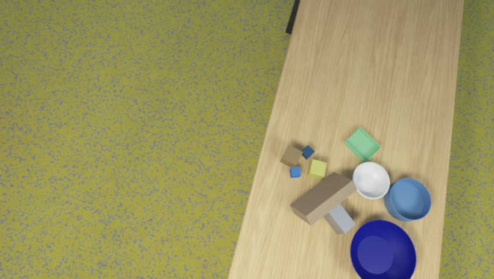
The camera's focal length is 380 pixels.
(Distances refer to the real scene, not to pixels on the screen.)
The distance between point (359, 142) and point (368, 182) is 0.127m.
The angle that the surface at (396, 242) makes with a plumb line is 43°.
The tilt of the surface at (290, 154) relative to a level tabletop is 0°.
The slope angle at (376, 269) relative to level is 0°.
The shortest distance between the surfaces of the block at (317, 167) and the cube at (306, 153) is 0.011m.
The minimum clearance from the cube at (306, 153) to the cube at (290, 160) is 0.006m.
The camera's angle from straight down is 18°.
